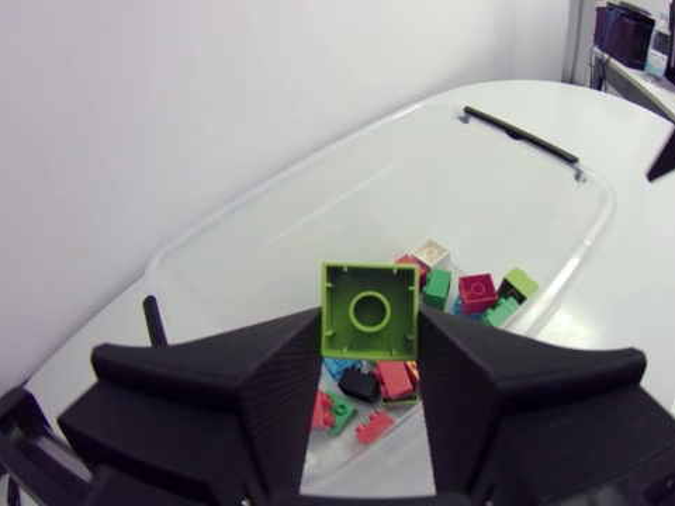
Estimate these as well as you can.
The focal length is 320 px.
The lime green brick located at (x=370, y=309) lies at roughly 10.1cm from the camera.
Measured from the camera, pixel (x=127, y=250) is 43.0cm away.
When pixel (x=159, y=61) and pixel (x=125, y=41) are compared by camera distance, the farther is pixel (x=159, y=61).
